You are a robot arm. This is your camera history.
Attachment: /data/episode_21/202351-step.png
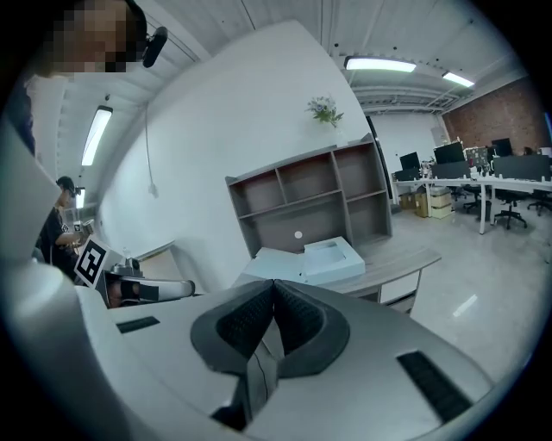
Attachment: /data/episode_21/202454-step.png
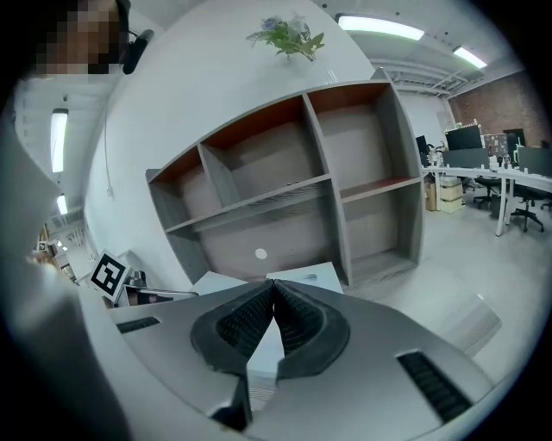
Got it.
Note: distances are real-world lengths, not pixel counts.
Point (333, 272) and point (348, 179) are 302 millimetres apart.
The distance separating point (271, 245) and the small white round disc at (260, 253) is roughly 63 millimetres.
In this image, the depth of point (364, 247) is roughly 437 millimetres.
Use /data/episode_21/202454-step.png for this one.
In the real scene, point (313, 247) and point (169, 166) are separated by 595 millimetres, point to point.
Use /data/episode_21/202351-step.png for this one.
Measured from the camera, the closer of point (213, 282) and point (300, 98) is point (300, 98).
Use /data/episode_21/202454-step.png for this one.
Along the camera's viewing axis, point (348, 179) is 387 millimetres out.
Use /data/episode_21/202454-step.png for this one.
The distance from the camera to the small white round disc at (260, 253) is 524 millimetres.
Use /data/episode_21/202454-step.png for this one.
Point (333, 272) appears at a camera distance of 362 millimetres.
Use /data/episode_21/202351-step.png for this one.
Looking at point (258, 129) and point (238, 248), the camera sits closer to point (258, 129).
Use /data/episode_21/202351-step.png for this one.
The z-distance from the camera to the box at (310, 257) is 700 millimetres.
